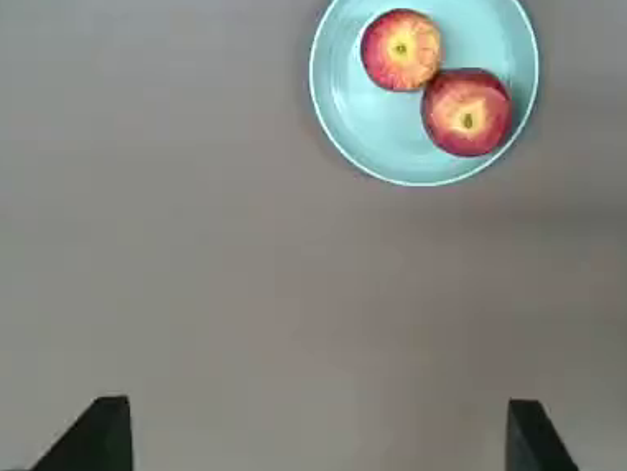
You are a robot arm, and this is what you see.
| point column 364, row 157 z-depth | 58cm |
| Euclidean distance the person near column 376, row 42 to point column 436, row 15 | can't see any person |
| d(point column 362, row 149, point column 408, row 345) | 21cm |
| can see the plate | yes |
